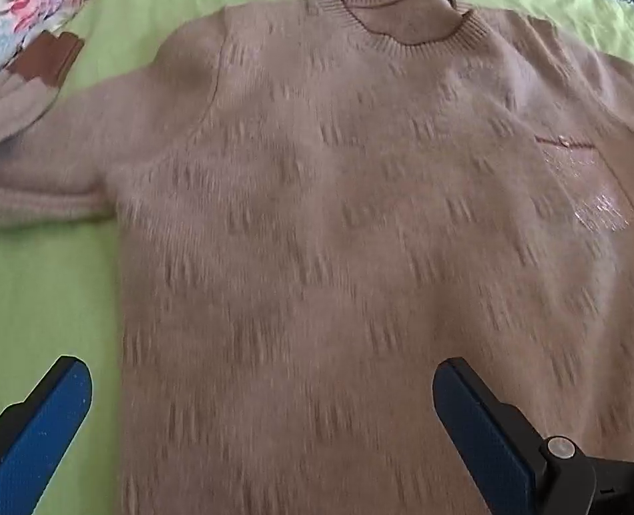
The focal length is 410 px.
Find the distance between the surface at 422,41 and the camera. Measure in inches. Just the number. 13.0
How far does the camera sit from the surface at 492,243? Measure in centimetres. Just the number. 23.8
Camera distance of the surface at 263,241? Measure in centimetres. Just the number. 22.9
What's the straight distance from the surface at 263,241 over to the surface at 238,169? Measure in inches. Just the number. 2.3
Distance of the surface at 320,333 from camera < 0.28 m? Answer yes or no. yes
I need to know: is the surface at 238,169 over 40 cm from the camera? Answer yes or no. no
